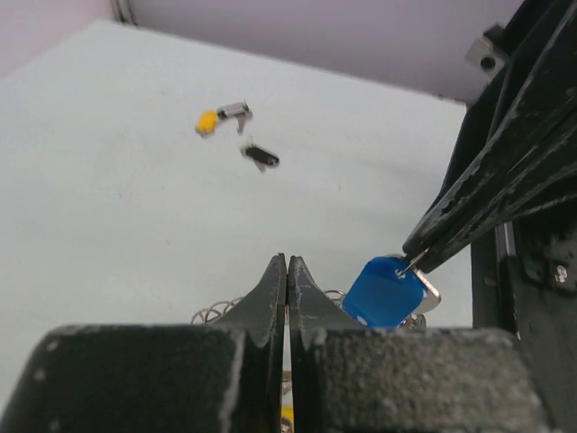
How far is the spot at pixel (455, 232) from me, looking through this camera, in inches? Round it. Around 4 inches
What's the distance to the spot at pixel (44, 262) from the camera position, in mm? Around 345 millimetres
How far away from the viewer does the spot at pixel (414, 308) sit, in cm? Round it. Around 12 centimetres
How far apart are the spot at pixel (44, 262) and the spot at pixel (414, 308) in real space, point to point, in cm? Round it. Around 37 centimetres
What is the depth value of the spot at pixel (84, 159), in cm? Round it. Around 44 centimetres
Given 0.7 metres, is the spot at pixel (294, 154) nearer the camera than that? Yep
